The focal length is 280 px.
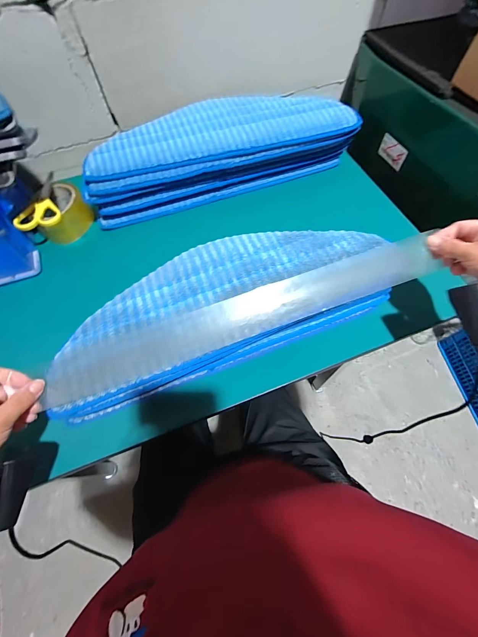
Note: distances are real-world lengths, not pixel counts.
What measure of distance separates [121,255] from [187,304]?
1.115ft

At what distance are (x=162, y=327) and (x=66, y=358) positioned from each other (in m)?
0.118

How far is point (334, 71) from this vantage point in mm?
656

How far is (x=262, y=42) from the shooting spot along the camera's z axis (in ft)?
1.963

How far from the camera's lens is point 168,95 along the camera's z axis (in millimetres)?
581

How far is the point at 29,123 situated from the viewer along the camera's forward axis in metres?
0.526

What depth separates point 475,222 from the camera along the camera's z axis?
339mm

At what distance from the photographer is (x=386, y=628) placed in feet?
0.511

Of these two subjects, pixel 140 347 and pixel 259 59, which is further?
pixel 259 59

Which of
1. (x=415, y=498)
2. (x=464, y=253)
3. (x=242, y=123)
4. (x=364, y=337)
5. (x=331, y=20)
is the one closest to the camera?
(x=464, y=253)

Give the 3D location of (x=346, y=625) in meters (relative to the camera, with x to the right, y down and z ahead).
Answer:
(0.061, 0.174, 0.161)

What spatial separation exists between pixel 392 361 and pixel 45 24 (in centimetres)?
133.4

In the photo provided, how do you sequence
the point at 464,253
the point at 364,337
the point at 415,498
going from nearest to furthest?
the point at 464,253, the point at 364,337, the point at 415,498

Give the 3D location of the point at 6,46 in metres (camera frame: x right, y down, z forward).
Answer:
(-0.361, -0.424, 0.442)

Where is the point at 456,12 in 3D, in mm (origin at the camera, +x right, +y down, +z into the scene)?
(491, -691, 640)

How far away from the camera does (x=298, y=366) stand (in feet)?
1.542

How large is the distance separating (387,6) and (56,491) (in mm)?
1574

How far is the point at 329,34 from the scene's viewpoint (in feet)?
1.991

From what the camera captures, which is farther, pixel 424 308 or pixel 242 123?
pixel 242 123

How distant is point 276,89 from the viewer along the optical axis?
667 mm

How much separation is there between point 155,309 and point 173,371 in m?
0.085

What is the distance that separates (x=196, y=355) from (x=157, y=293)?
104 millimetres
